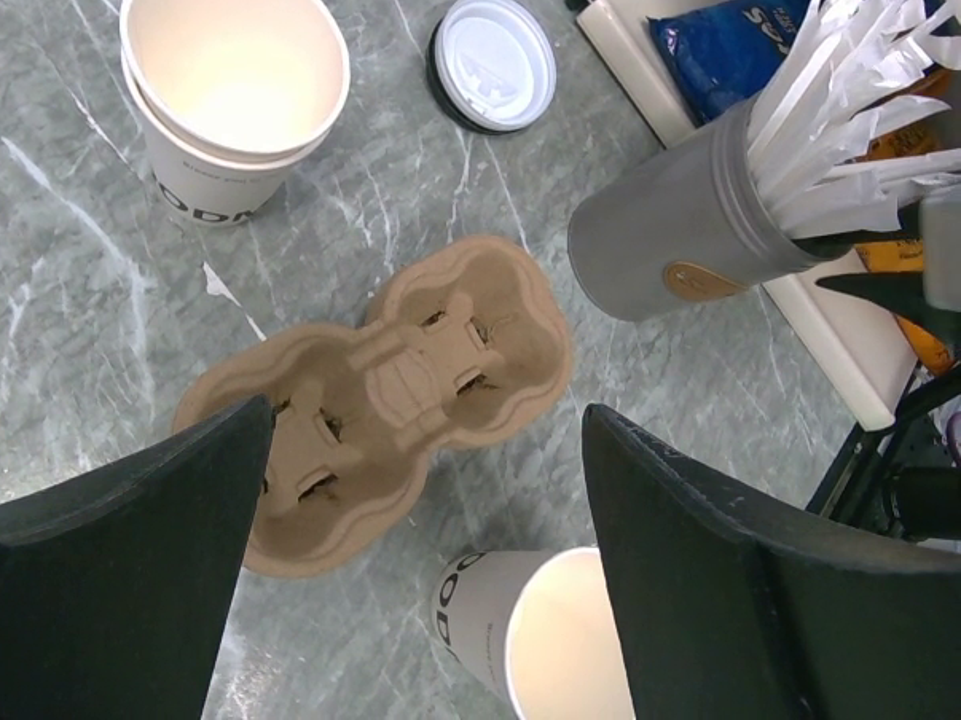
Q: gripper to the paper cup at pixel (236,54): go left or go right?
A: left
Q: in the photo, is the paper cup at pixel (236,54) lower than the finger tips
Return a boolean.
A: false
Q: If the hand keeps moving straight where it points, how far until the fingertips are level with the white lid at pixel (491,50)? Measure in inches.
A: 13.9
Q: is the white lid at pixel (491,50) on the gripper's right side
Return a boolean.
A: true
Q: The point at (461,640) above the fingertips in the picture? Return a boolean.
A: false
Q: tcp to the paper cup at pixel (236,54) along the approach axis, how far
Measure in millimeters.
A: 165
